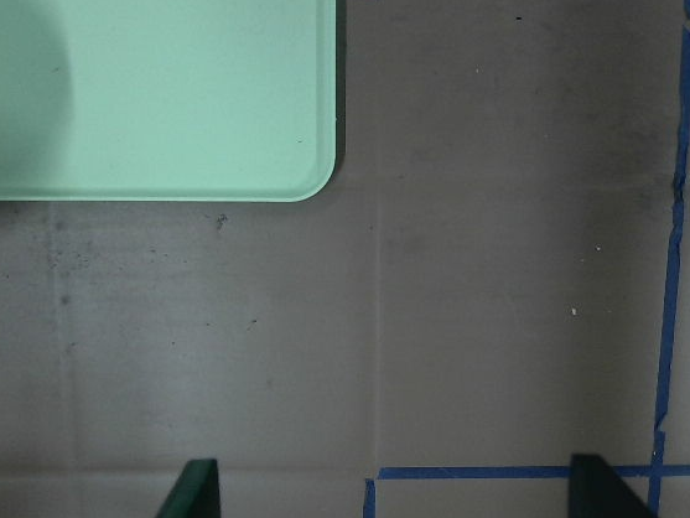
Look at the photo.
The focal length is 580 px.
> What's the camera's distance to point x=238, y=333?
45.2 centimetres.
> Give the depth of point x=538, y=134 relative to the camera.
43.4 centimetres.
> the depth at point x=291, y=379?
45.7 centimetres.
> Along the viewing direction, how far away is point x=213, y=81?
42.6 centimetres.
